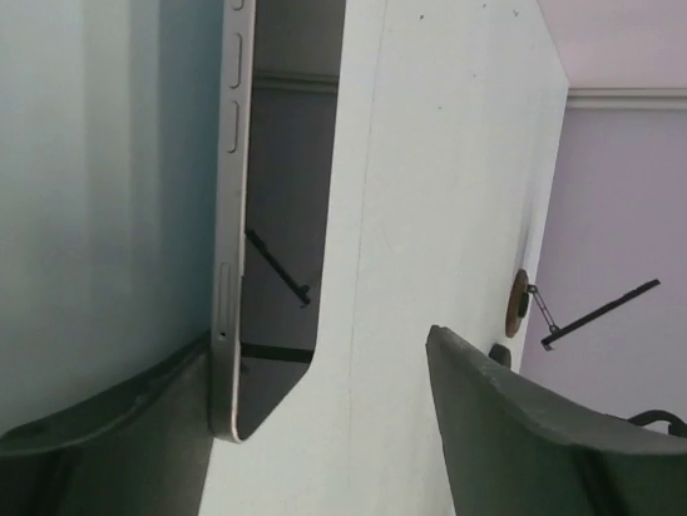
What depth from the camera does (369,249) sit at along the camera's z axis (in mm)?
242

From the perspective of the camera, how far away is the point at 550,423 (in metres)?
0.075

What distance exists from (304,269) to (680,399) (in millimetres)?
869

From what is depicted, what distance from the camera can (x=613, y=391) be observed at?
846mm

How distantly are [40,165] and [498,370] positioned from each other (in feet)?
0.340

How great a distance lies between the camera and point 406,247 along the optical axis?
0.941 ft

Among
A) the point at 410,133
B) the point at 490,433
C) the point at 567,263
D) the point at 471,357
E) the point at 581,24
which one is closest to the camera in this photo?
the point at 490,433

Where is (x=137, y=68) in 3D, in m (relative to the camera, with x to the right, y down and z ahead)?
(-0.048, -0.044, 0.114)

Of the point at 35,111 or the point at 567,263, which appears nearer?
the point at 35,111

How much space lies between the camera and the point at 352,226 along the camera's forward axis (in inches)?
8.79

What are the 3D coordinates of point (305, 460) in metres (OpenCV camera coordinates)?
(-0.017, 0.092, 0.219)

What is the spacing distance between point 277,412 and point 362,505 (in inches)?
5.60

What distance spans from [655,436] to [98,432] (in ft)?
0.261

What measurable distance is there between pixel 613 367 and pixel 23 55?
94.4 cm

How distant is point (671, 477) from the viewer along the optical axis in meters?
0.048

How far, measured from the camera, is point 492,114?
1.322 ft

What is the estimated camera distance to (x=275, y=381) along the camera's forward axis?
0.577 feet

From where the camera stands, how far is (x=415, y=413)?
35.9cm

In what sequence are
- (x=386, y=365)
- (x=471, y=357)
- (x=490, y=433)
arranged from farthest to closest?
1. (x=386, y=365)
2. (x=471, y=357)
3. (x=490, y=433)

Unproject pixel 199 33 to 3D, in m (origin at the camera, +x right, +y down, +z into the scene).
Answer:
(-0.038, -0.059, 0.128)

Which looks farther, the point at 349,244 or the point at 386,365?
the point at 386,365

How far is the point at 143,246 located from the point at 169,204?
13 millimetres

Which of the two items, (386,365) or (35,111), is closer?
(35,111)
